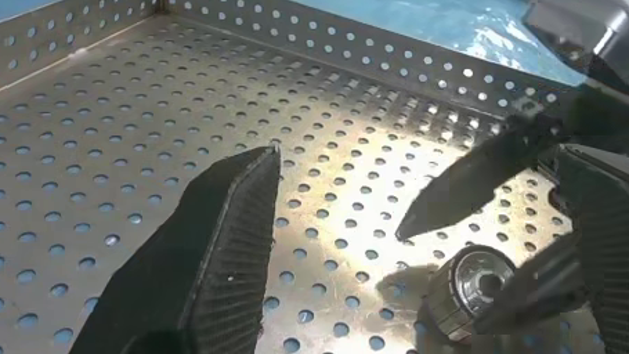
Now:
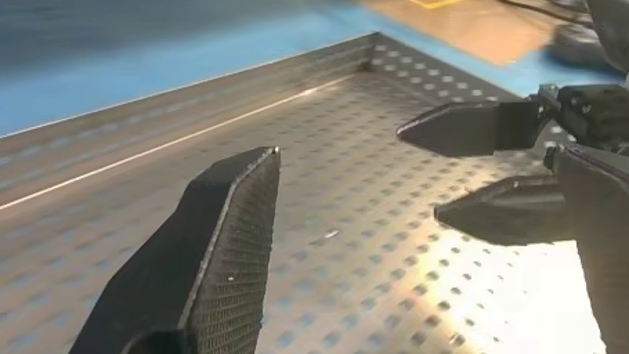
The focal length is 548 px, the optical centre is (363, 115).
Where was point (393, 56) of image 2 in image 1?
out of view
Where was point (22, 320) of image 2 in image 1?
out of view
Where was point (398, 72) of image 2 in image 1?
[200, 9]
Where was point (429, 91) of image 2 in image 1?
[240, 27]
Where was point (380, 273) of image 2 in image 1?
hidden
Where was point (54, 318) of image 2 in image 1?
out of view
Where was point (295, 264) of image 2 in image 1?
[61, 297]
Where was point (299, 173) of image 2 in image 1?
[68, 163]
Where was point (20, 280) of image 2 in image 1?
out of view
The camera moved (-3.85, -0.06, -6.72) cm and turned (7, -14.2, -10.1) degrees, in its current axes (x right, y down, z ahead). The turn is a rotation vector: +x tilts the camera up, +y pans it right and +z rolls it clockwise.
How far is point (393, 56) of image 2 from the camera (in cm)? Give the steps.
Match in image 1: out of view, so can't triangulate
Depth by eye: about 51.0 cm
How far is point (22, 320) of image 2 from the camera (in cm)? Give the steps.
Match in image 1: out of view, so can't triangulate
Depth by eye: about 22.0 cm
